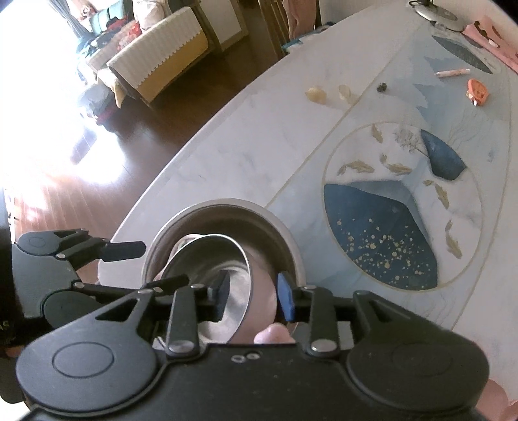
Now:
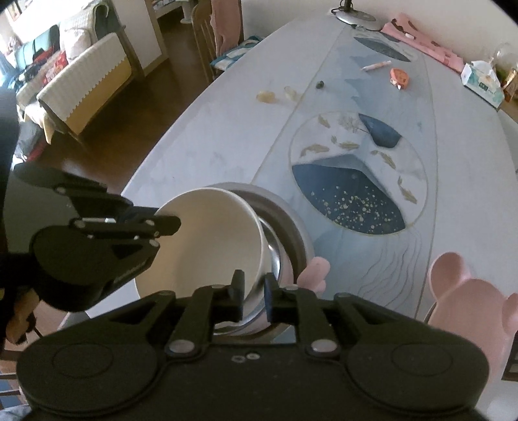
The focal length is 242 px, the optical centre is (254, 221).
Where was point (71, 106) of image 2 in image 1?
[142, 74]
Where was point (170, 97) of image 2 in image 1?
[246, 75]
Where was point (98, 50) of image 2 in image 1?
[171, 23]
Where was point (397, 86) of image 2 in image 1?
[473, 101]
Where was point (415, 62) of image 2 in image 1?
[497, 76]
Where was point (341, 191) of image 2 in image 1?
[373, 225]
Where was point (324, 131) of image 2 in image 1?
[374, 146]
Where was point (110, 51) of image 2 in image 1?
[184, 24]
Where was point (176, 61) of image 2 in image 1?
[256, 38]
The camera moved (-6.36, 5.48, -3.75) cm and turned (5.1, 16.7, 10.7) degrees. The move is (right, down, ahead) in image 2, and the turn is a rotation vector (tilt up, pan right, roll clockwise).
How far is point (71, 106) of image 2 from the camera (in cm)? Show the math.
In image 1: (142, 74)
Lens distortion: too large to triangulate
Depth ≈ 112.2 cm
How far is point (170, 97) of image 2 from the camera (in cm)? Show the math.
In image 1: (246, 75)
Lens distortion: too large to triangulate
Depth ≈ 154.7 cm
